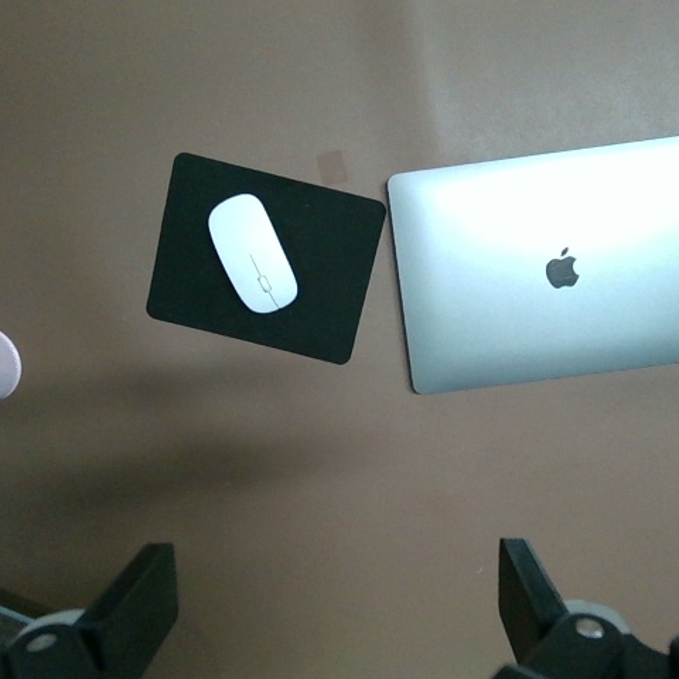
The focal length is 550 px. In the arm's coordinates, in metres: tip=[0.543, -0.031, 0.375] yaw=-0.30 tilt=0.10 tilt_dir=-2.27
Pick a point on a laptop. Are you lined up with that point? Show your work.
Laptop: at (570, 262)
Where the gripper would land: (379, 340)
Error right in the image ≈ 0.182 m
Error up in the image ≈ 0.073 m
Image right, in the arm's axes = (cos(yaw), sin(yaw)) = (cos(-0.30), sin(-0.30)) = (0.955, -0.296)
Image up, in the arm's axes = (-sin(yaw), cos(yaw)) = (0.296, 0.955)
Move = error right · image right + error up · image up = 0.182 · (0.955, -0.296) + 0.073 · (0.296, 0.955) = (0.195, 0.016) m
Target = tip + move = (0.543, -0.031) + (0.195, 0.016) = (0.738, -0.015) m
Length of the move = √(0.195² + 0.016²) = 0.196 m
Lined up (within 0.02 m)? 0.196 ≥ 0.02, so no
